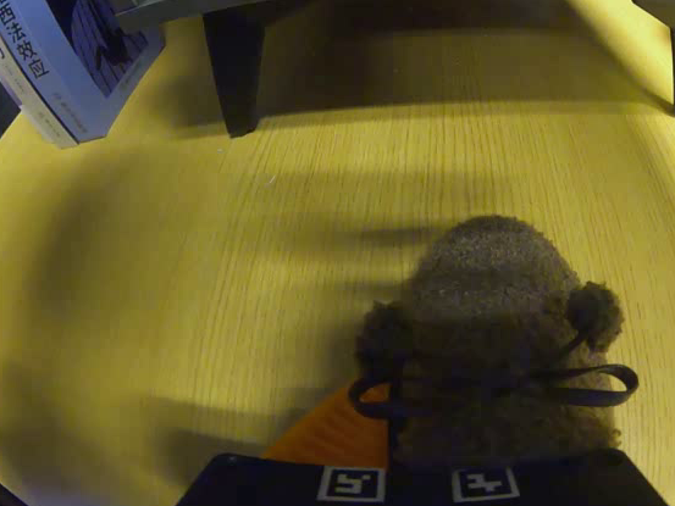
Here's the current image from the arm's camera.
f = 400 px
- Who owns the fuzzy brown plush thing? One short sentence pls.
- Can't tell who owns it from the photo.
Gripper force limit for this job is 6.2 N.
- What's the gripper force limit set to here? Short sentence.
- The gripper force limit is 6.2 N.
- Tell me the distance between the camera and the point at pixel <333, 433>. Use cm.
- About 10.8 centimeters
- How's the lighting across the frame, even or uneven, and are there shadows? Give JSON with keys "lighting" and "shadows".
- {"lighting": "uneven", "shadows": true}
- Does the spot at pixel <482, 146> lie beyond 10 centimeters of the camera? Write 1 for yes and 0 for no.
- 1
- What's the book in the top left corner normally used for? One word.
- Reading
